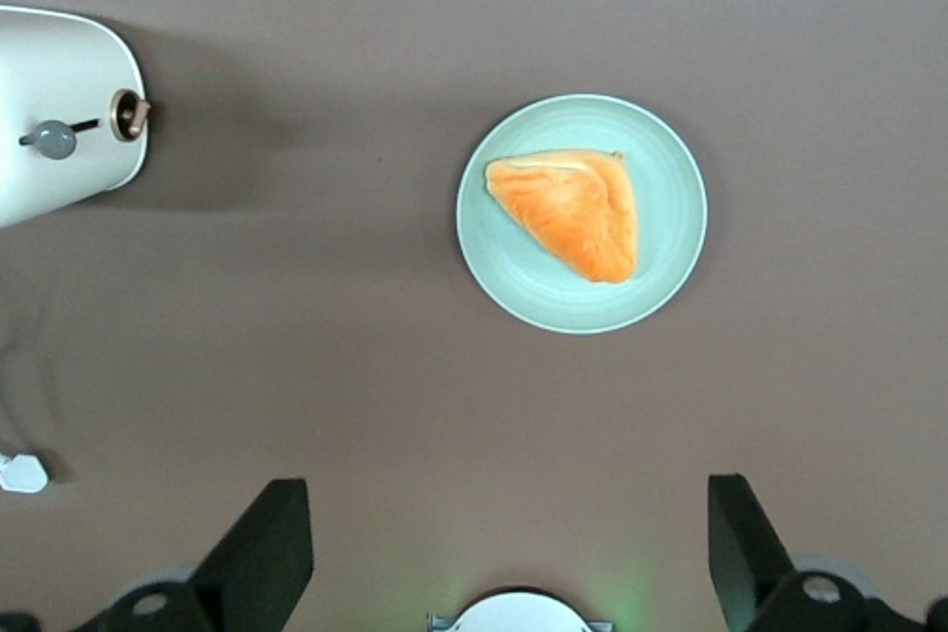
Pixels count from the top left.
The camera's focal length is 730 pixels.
To face the plate located at (676,168) head-on, the hand should translate 3.9 in to the right and 1.7 in up.
For the fingertips to be even with the plate located at (676,168), the arm must advance 16.9 in.
